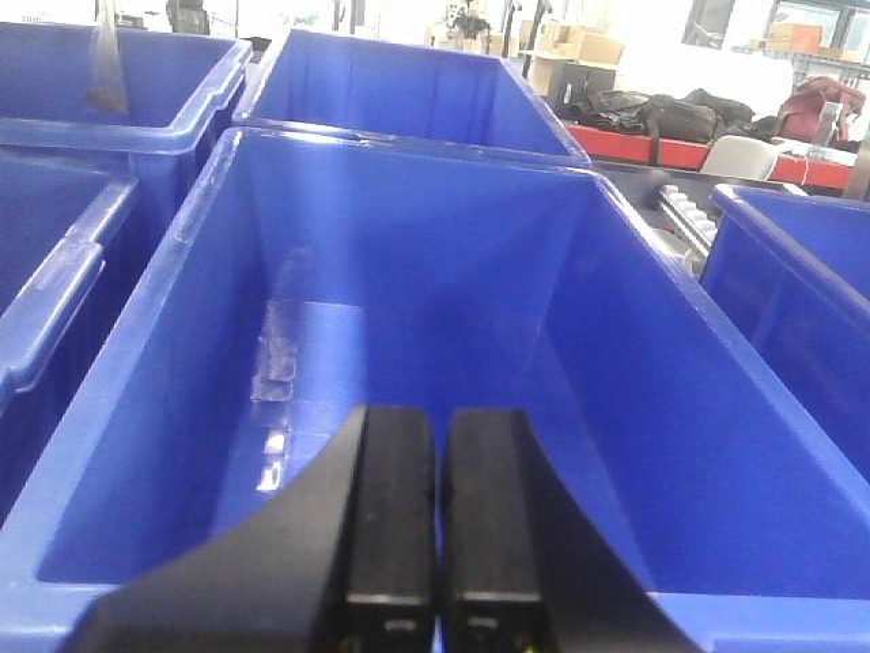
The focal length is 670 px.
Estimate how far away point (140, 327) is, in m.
0.328
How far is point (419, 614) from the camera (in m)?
0.076
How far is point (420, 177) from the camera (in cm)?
61.6
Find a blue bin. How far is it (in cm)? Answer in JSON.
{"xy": [318, 282], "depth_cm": 65.4}
